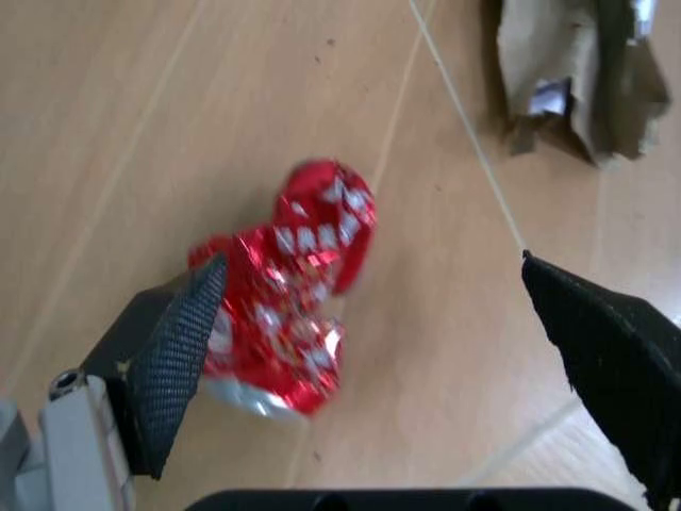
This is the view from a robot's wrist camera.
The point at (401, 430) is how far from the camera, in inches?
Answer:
about 9 in
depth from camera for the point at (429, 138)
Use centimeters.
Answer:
about 27 cm
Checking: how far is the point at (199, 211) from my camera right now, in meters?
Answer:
about 0.24 m
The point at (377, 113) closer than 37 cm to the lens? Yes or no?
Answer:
yes
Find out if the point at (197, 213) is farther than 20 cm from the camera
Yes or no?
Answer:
yes
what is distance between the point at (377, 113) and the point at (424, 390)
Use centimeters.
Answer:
about 16 cm
